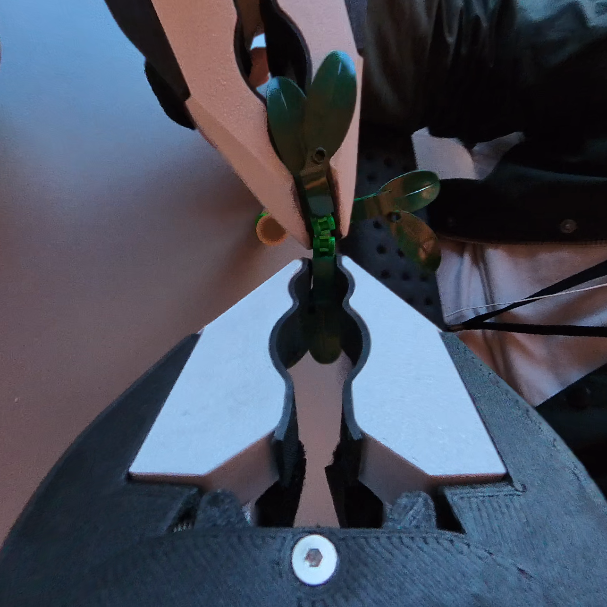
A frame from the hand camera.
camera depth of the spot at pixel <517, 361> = 35.5 cm
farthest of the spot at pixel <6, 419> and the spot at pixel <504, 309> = the spot at pixel <504, 309>
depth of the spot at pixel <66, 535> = 6.0 cm
